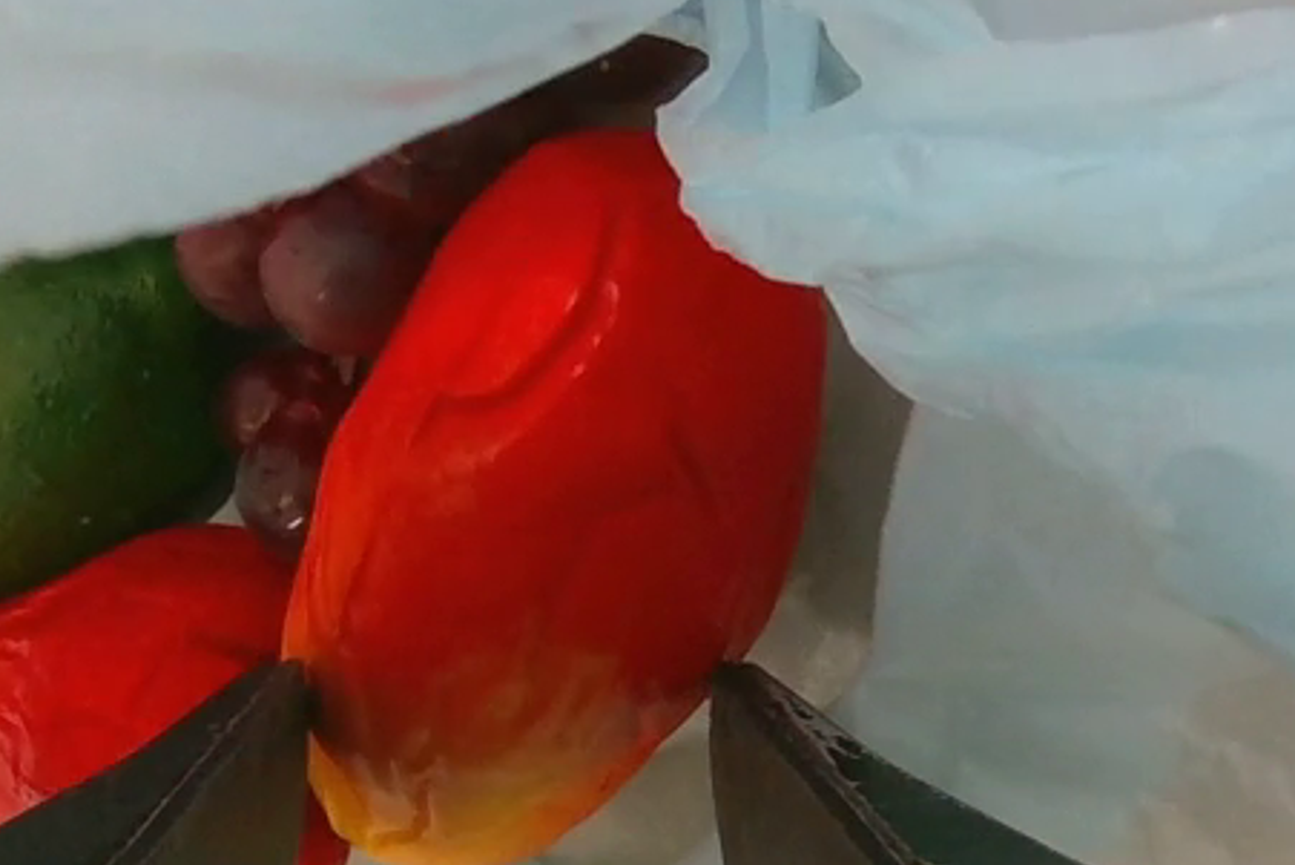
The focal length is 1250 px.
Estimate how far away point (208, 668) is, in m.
0.156
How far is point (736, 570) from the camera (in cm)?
13.6
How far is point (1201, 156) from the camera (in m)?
0.111
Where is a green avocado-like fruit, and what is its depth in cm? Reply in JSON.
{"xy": [44, 366], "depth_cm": 16.7}
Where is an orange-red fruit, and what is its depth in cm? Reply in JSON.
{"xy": [578, 435], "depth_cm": 12.3}
